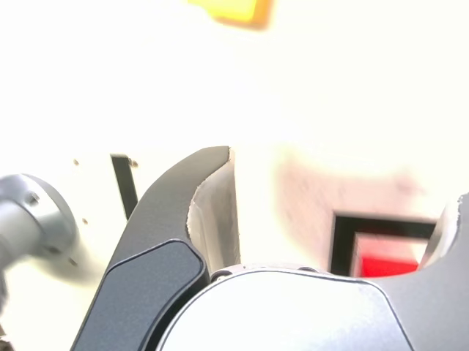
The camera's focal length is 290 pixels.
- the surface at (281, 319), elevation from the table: 16.2 cm
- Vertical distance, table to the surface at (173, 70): 0.0 cm
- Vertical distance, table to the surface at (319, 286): 15.4 cm
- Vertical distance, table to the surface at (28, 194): 1.6 cm
